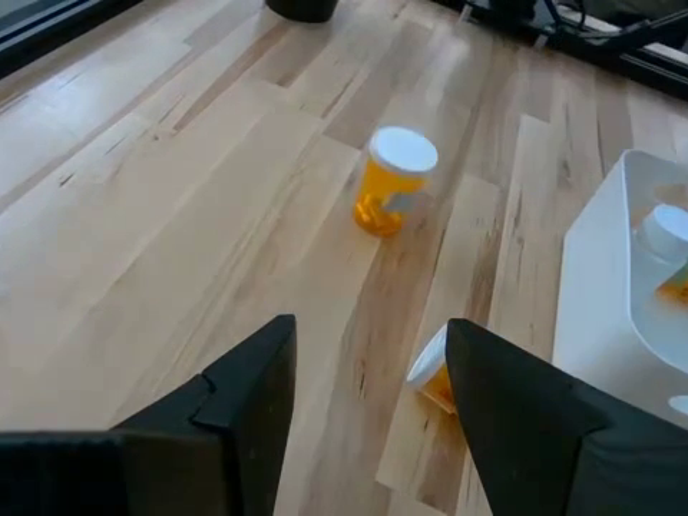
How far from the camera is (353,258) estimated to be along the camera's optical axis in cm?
32.2

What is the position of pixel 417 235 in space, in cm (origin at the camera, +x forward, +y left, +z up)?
(35.1, -5.5, 1.7)

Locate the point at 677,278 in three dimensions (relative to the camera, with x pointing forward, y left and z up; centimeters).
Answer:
(36.8, -26.3, -1.6)

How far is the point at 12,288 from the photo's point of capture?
0.824ft

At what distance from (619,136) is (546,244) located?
0.793ft

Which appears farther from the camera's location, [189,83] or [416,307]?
[189,83]

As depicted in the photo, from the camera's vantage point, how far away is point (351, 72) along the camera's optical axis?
48.2cm

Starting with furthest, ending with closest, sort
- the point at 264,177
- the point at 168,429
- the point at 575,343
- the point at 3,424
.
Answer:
the point at 264,177 → the point at 575,343 → the point at 3,424 → the point at 168,429

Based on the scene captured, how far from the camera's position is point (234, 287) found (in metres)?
0.28

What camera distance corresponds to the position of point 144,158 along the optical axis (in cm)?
33.6

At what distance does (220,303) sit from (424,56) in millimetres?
408

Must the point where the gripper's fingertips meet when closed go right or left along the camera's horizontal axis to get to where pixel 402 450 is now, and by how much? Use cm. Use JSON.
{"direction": "right", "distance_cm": 2.2}

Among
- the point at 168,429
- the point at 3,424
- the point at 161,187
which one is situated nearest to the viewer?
the point at 168,429

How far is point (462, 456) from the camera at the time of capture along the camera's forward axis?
25.1 cm

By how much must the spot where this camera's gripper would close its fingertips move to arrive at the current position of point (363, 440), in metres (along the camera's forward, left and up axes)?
(0.135, -0.002, -0.077)

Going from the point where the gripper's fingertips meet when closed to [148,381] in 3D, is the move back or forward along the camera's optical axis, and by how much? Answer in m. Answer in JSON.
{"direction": "forward", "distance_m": 0.128}

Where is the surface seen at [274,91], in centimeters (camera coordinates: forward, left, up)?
(42.7, 6.4, 15.4)

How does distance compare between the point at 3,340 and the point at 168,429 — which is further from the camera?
the point at 3,340

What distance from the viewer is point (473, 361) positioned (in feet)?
0.29

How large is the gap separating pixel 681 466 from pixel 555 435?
2.0 cm

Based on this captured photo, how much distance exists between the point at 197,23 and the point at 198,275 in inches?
12.56

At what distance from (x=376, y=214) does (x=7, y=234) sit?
0.23 metres

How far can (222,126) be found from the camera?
379mm

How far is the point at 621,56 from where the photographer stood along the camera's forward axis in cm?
62.9

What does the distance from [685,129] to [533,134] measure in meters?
0.24

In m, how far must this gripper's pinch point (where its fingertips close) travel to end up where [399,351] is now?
0.18
